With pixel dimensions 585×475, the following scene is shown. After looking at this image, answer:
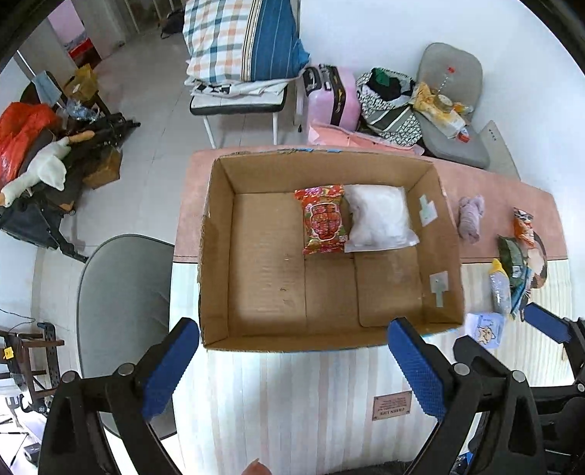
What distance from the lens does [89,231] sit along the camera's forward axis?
1144mm

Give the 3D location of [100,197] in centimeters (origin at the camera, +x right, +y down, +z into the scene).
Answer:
(-133.1, -30.1, 121.9)

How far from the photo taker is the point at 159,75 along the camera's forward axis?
1636mm

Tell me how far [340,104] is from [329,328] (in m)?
0.864

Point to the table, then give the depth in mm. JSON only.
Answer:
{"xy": [290, 394], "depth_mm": 311}

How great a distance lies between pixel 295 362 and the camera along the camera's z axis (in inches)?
12.90

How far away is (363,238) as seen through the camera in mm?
334

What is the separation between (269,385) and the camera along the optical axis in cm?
31.5

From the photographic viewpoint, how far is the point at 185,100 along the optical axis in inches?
57.97

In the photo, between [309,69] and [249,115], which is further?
[249,115]

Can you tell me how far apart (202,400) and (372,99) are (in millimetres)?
1159

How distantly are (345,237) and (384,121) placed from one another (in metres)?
0.806

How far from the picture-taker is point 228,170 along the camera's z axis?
13.19 inches

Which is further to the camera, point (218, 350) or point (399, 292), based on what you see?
point (399, 292)

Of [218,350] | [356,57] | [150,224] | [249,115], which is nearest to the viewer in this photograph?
[218,350]

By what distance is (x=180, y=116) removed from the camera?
141.5cm

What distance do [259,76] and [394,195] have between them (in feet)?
2.703

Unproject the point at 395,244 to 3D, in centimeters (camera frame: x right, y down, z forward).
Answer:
(15.9, 1.0, 33.8)
